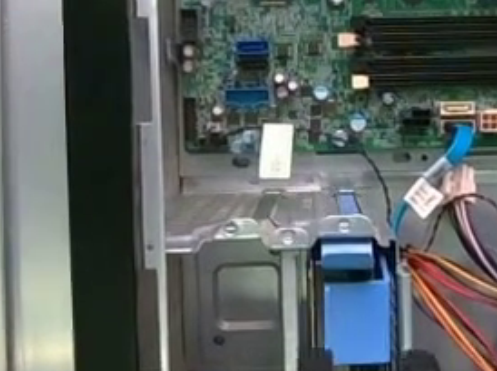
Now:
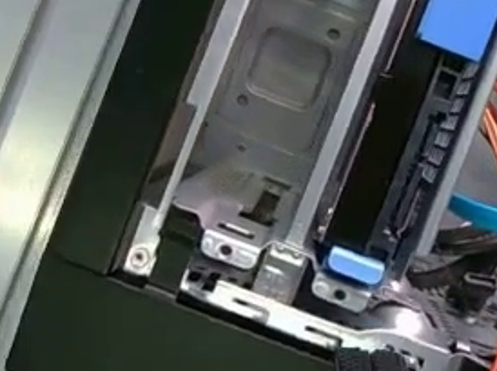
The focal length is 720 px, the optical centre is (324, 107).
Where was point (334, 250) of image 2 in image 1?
out of view
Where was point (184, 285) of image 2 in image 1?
out of view
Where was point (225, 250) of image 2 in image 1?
out of view
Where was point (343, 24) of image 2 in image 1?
hidden
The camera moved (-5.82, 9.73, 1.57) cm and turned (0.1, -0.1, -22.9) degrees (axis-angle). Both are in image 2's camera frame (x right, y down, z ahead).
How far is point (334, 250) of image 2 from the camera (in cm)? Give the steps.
In image 1: out of view, so can't triangulate
Depth ≈ 20.8 cm
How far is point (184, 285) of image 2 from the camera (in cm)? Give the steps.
In image 1: out of view, so can't triangulate
Depth ≈ 20.4 cm
